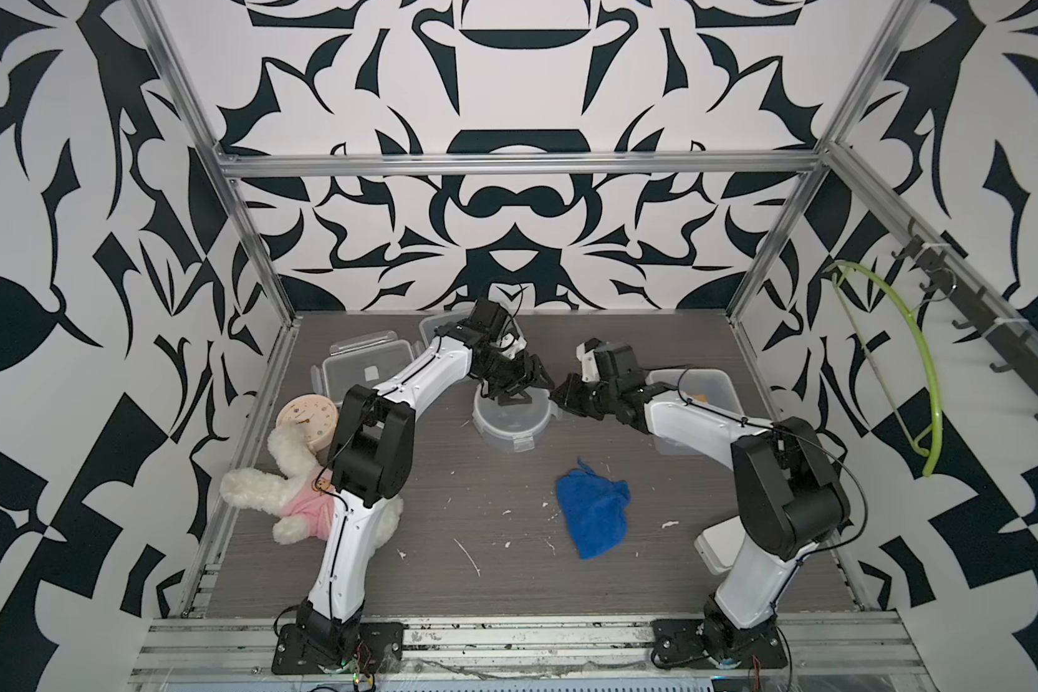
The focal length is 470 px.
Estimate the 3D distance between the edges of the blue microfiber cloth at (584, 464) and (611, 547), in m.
0.163
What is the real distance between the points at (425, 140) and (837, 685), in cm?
115.8
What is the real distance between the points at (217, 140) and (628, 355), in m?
0.874
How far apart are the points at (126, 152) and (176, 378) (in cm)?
37.3
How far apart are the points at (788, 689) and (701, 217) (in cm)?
89.5
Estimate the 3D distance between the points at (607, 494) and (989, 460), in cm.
53.6
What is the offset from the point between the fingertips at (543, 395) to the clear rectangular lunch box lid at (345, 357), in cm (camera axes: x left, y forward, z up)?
45.4, 18.9, 7.7
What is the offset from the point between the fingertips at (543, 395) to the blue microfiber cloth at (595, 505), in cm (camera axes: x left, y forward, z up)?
-8.6, -8.2, -19.3
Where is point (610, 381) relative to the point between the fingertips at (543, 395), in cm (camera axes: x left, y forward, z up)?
-8.8, -18.4, 3.5
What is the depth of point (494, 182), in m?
1.000
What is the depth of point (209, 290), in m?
0.947
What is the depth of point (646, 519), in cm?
87.7
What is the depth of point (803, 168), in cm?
95.6
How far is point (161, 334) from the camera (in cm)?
80.6
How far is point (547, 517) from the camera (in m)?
0.891
